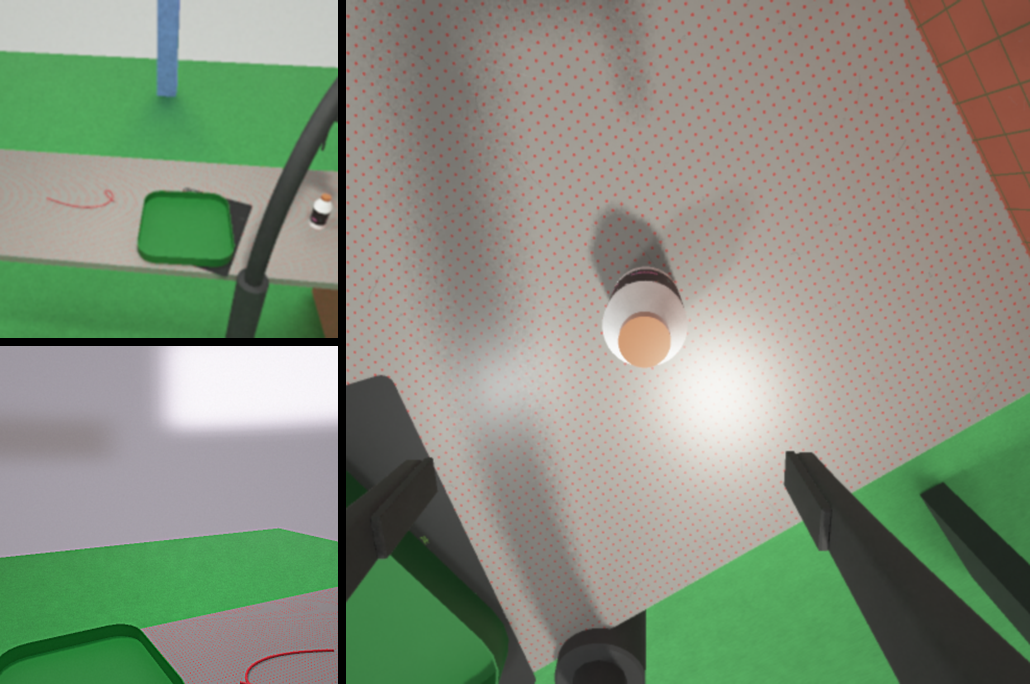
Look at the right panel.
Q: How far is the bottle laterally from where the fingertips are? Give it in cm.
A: right 1.0
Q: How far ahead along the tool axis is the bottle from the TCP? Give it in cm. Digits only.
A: 14.9
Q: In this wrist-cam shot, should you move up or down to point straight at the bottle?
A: up
